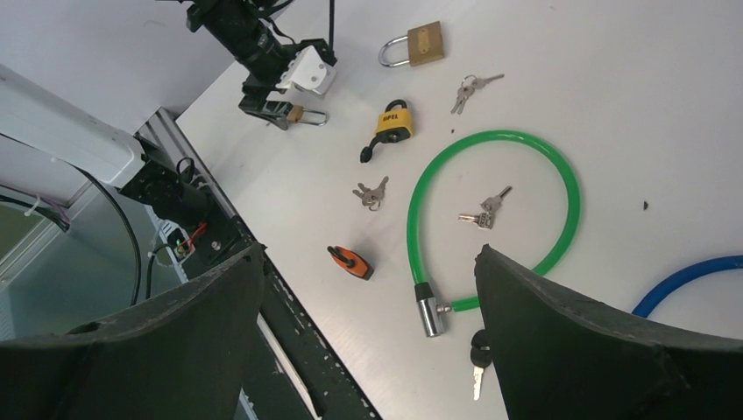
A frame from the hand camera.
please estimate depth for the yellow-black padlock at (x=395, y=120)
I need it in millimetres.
~506 mm
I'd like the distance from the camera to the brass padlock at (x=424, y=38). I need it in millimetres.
~556 mm
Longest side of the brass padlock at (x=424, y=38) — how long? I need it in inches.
~4.1 in
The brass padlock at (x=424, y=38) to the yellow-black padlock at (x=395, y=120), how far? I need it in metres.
~0.149 m
